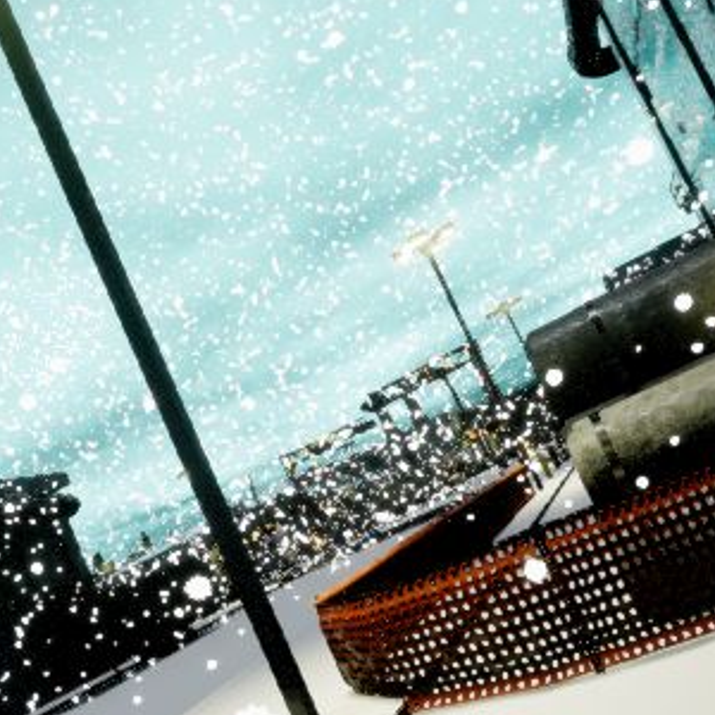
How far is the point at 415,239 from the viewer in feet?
88.9

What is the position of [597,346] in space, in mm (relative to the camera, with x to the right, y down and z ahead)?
(4053, -83, 13041)

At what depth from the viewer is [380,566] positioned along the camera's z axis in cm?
1049

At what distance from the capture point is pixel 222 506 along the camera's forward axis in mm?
6973

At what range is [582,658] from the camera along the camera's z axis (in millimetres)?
5788

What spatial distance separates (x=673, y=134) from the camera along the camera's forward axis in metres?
27.7

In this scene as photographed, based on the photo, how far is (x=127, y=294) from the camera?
24.1 ft

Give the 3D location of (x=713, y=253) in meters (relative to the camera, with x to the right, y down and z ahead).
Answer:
(5.84, -1.59, 12.83)

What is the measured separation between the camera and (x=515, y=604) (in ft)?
19.6

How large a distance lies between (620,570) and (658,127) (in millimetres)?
26297

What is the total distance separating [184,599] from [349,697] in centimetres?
2864

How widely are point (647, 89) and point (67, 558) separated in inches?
1343

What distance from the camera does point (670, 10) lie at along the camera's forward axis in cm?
2102

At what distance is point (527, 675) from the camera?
6009 mm

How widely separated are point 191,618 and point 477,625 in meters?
31.8

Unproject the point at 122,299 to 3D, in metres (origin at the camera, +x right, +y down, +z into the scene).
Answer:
(-2.23, -0.50, 7.35)
